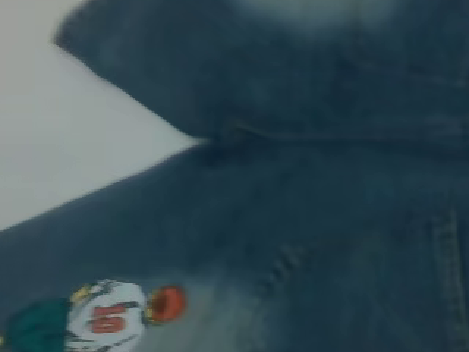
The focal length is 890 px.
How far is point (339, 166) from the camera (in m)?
0.575
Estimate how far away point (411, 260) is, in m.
0.512
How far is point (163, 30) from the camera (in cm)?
71.3
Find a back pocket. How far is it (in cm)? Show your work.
Position in the image: (359, 329)
Endpoints: (251, 337), (465, 299)
Size in the image = √((465 − 251)² + (337 − 299)²) = 217 px
Actual size ≈ 12.5 cm
Distance from the camera = focal length × actual size ÷ size in the image = 890 × 12.5 ÷ 217 = 51.3 cm
